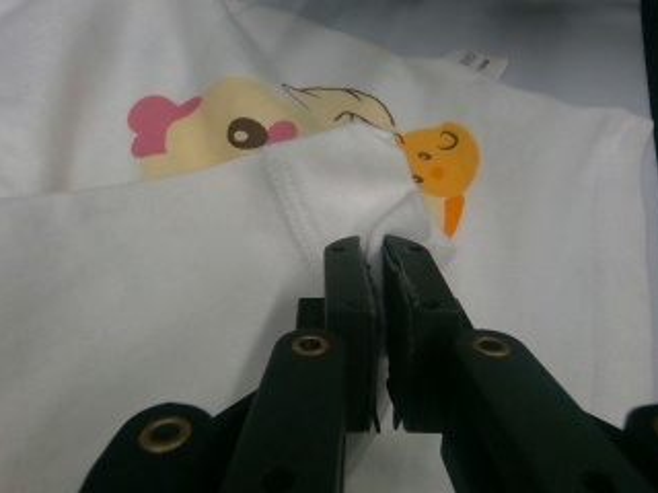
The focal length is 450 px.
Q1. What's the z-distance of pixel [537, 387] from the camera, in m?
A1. 0.061 m

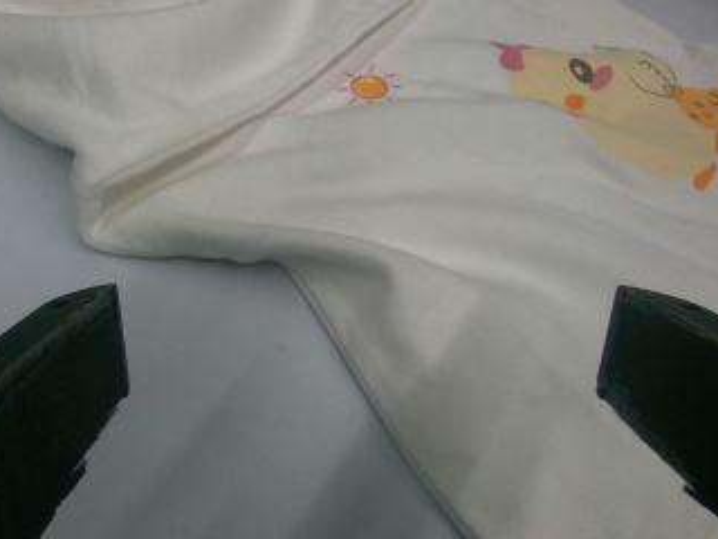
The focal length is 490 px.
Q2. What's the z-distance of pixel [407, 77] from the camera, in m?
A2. 0.206 m

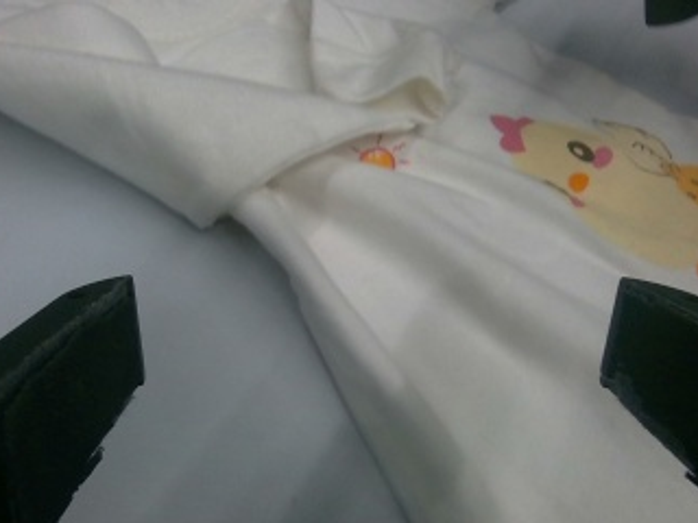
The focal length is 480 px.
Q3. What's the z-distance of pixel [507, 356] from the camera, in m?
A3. 0.156 m

